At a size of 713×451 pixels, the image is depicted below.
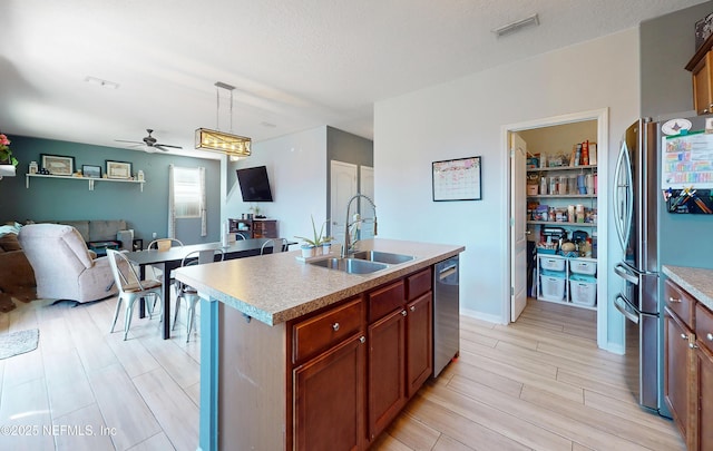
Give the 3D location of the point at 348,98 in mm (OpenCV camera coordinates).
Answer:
(-110, -1665, 3811)

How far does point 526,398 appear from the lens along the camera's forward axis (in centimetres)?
185

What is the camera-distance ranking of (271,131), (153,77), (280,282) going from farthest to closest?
(271,131) > (153,77) > (280,282)

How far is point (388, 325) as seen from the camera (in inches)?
58.7

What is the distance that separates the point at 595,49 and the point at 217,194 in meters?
8.56

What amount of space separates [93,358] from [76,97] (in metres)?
3.37

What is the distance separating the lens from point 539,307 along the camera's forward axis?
11.4 feet

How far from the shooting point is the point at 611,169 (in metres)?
2.44

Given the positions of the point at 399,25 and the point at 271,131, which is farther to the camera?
the point at 271,131

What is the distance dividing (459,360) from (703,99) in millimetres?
2386

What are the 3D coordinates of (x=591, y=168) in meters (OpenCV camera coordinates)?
(2.88, -0.70, 3.57)

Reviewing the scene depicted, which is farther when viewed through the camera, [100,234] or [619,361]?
[100,234]

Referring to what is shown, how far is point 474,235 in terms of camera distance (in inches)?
124

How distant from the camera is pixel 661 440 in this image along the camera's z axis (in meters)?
1.50

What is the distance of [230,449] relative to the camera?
1.26 metres

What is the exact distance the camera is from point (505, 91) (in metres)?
2.94

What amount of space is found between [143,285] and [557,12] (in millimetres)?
4253

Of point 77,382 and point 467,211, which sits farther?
point 467,211

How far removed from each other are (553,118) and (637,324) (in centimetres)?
184

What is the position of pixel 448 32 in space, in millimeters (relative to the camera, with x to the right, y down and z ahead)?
(758, -1589, 2396)

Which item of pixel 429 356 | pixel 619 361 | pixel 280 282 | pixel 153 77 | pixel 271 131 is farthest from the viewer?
pixel 271 131

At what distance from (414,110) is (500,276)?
2.15 metres

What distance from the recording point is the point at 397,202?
374 centimetres
